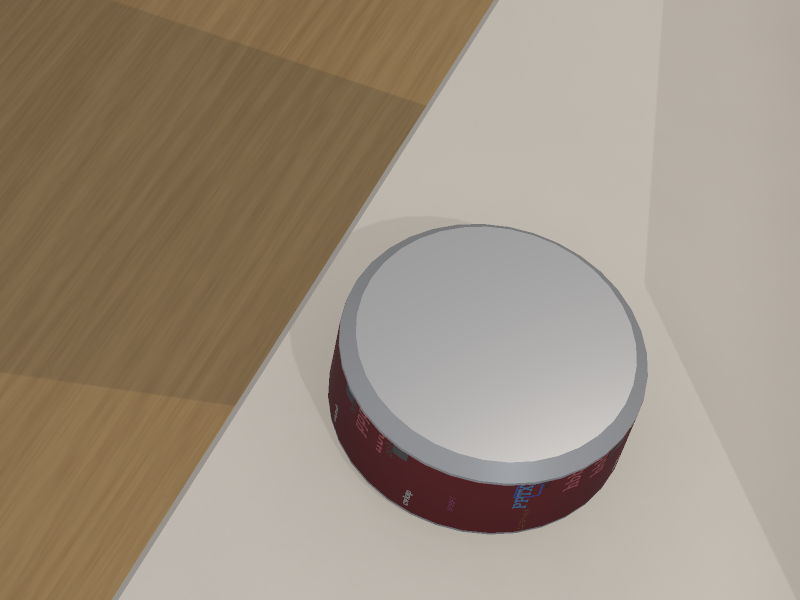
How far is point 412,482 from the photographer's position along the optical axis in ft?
1.830

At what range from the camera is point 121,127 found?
66.89 inches

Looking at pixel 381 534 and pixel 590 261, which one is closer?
pixel 381 534

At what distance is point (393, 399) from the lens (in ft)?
1.814

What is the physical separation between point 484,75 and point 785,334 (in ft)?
0.419

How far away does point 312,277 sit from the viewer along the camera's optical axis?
163.8 centimetres

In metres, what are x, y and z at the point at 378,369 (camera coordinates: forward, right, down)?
(0.558, -0.006, 0.018)

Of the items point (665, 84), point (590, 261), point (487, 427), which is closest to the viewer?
point (487, 427)

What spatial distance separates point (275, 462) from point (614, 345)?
0.322 ft

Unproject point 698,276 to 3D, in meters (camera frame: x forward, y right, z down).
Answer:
(0.636, 0.090, -0.007)

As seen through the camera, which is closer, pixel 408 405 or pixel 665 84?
pixel 408 405

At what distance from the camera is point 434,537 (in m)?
0.571

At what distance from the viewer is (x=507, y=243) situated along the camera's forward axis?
58.9 centimetres

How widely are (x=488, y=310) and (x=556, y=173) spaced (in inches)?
3.62

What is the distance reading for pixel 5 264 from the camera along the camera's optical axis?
1.605 m

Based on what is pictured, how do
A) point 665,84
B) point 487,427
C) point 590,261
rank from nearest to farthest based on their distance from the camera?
point 487,427, point 590,261, point 665,84

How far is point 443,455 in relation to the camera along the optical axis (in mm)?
547

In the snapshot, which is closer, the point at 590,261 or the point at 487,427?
the point at 487,427

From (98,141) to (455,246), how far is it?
113.7 cm

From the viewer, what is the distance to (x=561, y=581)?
56.9 centimetres

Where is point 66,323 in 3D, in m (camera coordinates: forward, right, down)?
(1.582, -0.250, 0.018)

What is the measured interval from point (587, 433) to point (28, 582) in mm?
962

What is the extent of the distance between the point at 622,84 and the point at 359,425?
176 millimetres
